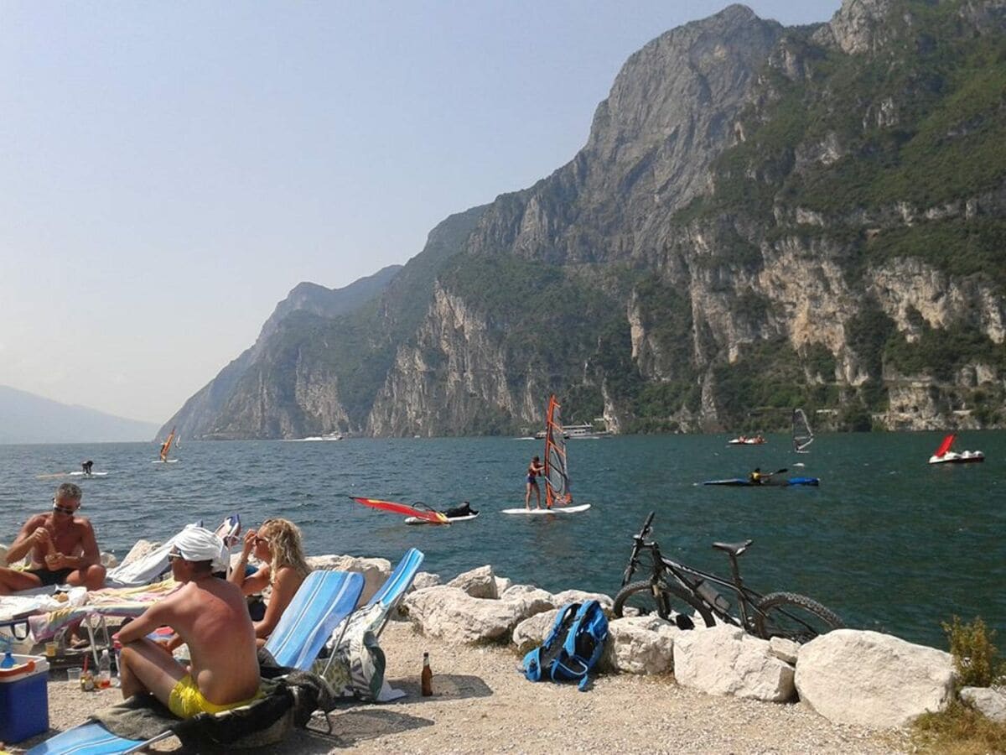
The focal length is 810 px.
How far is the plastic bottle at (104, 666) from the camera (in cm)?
716.4
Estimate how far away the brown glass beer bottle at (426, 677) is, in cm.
668.4
